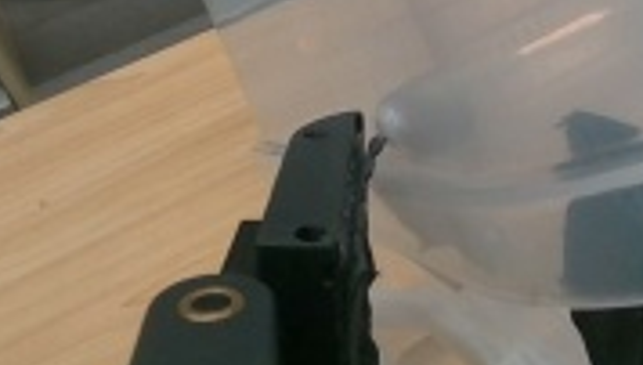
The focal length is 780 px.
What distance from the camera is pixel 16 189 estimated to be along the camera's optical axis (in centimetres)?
42.0

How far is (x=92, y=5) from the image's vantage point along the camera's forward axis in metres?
1.80

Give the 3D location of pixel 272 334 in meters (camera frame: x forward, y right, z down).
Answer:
(0.070, -0.004, 0.013)

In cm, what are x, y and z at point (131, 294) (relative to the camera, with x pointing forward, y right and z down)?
(35.2, -8.2, 4.8)

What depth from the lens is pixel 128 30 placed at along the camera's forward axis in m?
1.69

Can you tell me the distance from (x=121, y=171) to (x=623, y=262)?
0.36 metres

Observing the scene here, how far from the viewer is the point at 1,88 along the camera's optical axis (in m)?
1.44

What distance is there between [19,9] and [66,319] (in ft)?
5.52

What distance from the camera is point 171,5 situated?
1729mm

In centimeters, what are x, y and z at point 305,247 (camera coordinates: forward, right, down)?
(7.8, -0.1, 0.6)

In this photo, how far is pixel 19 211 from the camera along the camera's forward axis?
0.41 metres

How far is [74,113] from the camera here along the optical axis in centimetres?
46.0

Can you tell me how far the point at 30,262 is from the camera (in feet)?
1.25

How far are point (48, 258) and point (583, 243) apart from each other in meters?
0.34

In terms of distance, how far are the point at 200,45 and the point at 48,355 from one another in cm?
21.7

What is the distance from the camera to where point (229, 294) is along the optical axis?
0.07 meters
